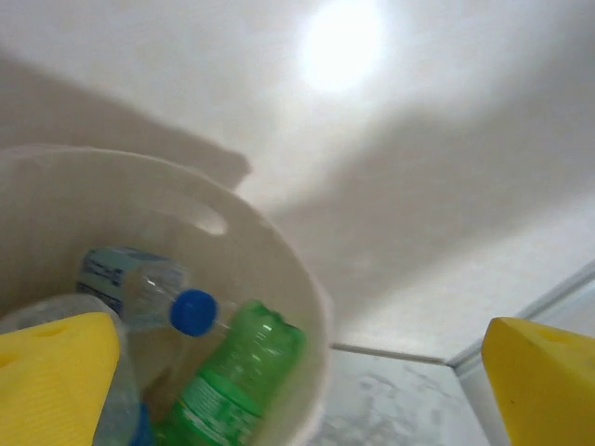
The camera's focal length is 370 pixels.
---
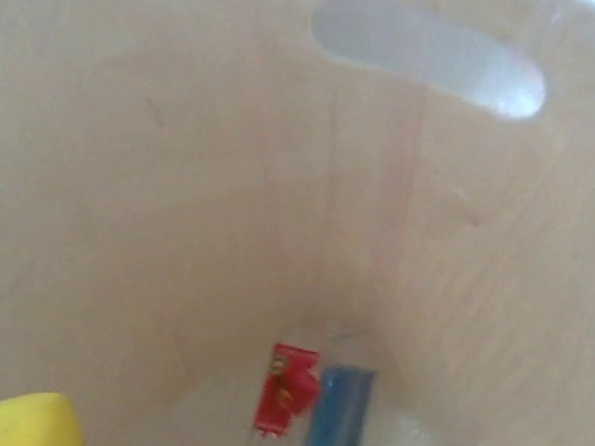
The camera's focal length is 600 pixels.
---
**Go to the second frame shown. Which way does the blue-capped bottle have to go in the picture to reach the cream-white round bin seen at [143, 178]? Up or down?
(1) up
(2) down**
1

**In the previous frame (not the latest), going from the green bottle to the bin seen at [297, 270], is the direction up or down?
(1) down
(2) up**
2

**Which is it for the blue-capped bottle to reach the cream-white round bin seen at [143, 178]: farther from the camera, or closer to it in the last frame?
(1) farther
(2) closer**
2

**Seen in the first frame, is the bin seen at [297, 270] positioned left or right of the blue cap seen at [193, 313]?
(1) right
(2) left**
1

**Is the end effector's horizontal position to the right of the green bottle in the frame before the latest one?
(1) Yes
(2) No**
1

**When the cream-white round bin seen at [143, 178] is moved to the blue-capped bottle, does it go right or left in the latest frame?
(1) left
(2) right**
2

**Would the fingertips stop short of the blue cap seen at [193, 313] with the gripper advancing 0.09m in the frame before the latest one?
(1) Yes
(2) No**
1

